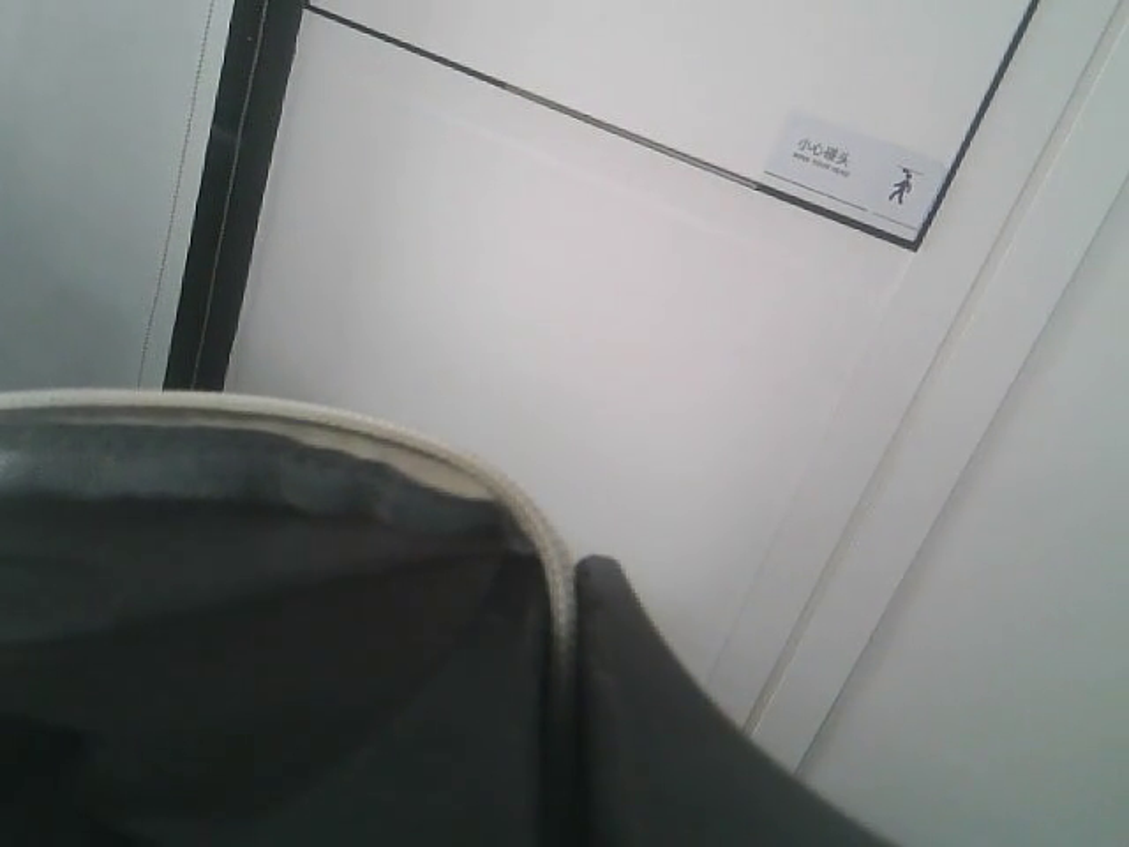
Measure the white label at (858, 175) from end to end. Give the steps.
True size: about 13.5 cm
Edge pixels: (776, 143), (932, 204)
Size in pixels = sqrt((932 - 776)^2 + (204 - 143)^2) = 168 px
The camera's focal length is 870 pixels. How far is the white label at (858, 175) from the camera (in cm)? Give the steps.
Distance from the camera = focal length * true size / size in pixels = 870 * 13.5 / 168 = 69.9 cm
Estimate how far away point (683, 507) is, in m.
0.849
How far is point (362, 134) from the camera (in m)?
0.869
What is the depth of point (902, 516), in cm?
78.0
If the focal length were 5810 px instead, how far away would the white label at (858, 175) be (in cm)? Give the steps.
Distance from the camera = focal length * true size / size in pixels = 5810 * 13.5 / 168 = 466.9 cm
